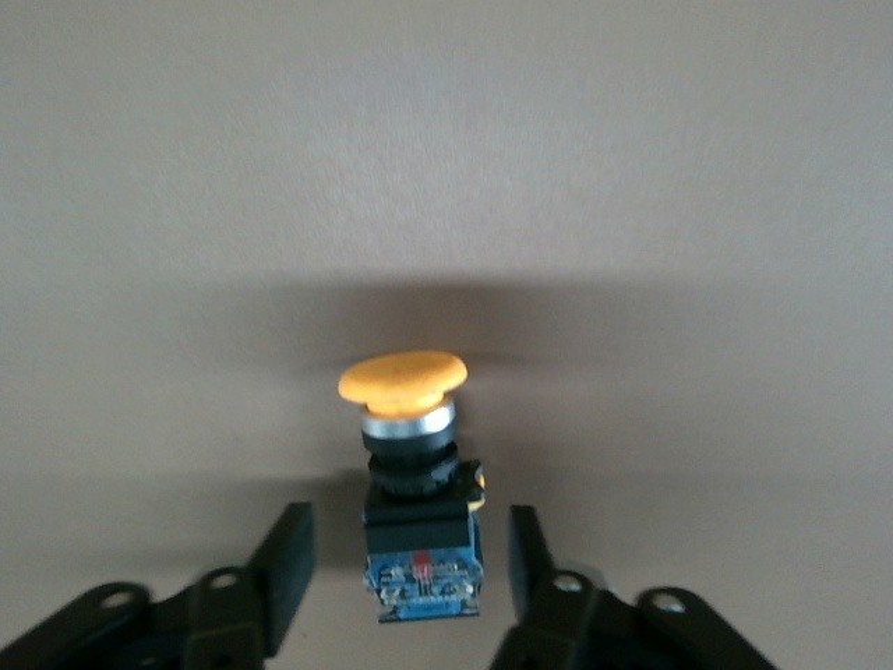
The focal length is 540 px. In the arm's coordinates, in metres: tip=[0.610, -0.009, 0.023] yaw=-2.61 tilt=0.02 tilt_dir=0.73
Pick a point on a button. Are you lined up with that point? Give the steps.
Button: at (412, 466)
Spot straight below the gripper: (414, 533)
Offset right in the picture ≈ 0.001 m
Offset up in the picture ≈ 0.021 m
Picture right, in the arm's axes = (cos(yaw), sin(yaw)) = (cos(-2.61), sin(-2.61)) = (-0.862, -0.507)
Picture up, in the arm's axes = (-sin(yaw), cos(yaw)) = (0.507, -0.862)
Move = offset right × picture right + offset up × picture up = 0.001 × (-0.862, -0.507) + 0.021 × (0.507, -0.862) = (0.010, -0.019) m
Target = tip + move = (0.610, -0.009) + (0.010, -0.019) = (0.620, -0.028) m
Distance to move = √(0.010² + (-0.019)²) = 0.021 m
Lined up (within 0.02 m)? 0.021 ≥ 0.02, so no
